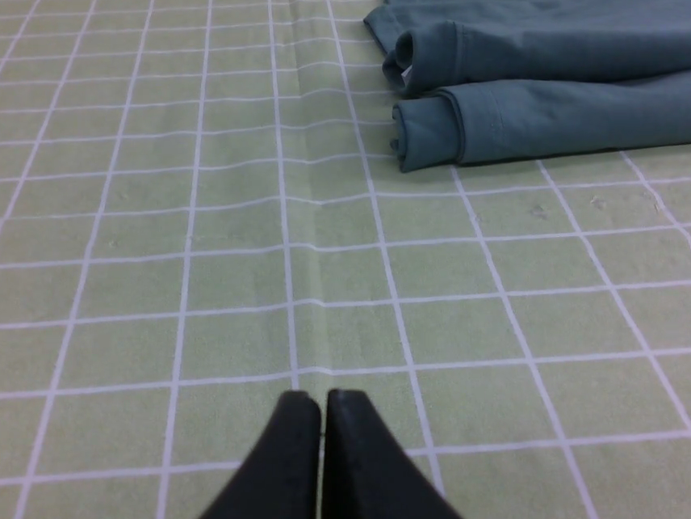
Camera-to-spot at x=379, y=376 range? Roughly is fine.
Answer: 29 centimeters.
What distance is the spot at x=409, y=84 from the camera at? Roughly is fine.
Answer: 43 centimeters.
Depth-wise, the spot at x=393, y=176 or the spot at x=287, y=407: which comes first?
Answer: The spot at x=287, y=407.
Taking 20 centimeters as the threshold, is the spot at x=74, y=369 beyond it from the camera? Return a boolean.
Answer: True
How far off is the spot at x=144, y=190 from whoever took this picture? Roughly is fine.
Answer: 38 centimeters.
